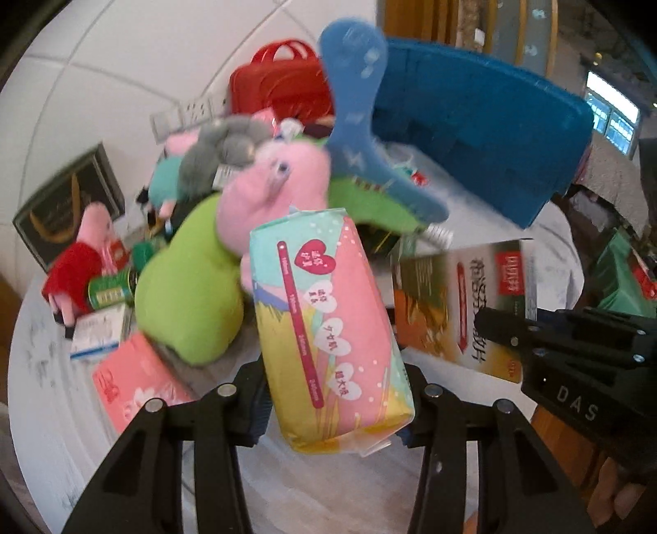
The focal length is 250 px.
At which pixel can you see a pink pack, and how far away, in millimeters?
[136, 382], 173 millimeters

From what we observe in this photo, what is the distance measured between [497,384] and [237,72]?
2.504 feet

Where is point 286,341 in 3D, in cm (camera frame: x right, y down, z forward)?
(-1.3, 2.1, 7.9)

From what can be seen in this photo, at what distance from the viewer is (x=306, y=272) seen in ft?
0.291

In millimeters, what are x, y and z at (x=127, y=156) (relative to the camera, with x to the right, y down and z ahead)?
(-510, -309, 436)

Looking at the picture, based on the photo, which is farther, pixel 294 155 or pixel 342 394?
pixel 294 155

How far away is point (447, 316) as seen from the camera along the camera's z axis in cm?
15.8

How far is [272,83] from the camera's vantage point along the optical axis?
46.2 cm

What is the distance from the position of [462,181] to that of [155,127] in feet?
2.432

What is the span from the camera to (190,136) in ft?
1.175

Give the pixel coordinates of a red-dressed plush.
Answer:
[78, 263]

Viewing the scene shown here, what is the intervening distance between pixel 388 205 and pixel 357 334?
22.8 cm

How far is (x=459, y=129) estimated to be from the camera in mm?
366

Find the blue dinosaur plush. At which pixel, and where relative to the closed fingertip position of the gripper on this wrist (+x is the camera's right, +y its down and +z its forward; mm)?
(361,123), offset (30, -168, 58)

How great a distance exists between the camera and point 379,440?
0.072 metres

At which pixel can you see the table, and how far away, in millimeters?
[329,493], 160 millimeters

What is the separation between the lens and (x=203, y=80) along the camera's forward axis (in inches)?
17.78

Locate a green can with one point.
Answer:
(111,292)

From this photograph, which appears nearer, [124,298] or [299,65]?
[124,298]

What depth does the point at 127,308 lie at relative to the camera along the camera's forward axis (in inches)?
10.12

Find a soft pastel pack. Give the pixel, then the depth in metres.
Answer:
[329,329], 0.080 metres

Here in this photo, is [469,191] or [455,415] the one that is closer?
[455,415]
